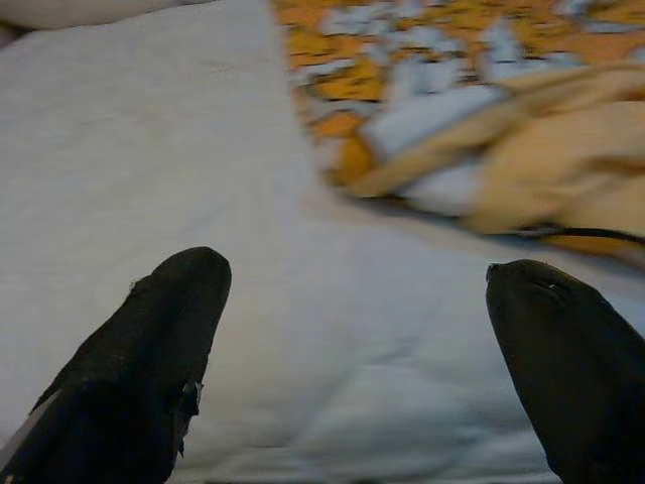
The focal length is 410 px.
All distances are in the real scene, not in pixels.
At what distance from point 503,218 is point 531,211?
21 millimetres

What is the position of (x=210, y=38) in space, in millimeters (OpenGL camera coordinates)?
(-235, 416, -839)

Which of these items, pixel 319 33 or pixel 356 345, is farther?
pixel 319 33

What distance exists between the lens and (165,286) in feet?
0.257

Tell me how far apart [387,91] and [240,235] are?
253mm

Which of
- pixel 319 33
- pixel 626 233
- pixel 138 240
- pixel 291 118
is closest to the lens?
pixel 626 233

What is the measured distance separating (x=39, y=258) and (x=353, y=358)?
328 mm

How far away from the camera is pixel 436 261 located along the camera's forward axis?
33.9cm

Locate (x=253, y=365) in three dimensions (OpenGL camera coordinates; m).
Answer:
(-0.054, -0.092, -0.312)

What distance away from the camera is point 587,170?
29.9 centimetres

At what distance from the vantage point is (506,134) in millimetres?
343

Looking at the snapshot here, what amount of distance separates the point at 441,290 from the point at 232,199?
0.233m

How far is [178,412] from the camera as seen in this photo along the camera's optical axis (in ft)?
0.238

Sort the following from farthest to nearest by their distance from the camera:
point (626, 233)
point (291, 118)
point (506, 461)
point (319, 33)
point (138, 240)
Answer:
point (319, 33) > point (291, 118) > point (138, 240) > point (506, 461) > point (626, 233)

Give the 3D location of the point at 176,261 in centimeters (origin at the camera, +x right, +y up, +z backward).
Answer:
(-3.3, -0.4, -9.1)

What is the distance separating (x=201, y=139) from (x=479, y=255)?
377 millimetres

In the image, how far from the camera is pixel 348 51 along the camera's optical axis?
64.7 cm

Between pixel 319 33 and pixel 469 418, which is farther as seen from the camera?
pixel 319 33

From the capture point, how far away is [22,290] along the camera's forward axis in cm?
38.1

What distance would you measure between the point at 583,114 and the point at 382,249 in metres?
0.189

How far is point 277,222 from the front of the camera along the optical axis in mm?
396

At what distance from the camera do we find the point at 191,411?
7.9cm
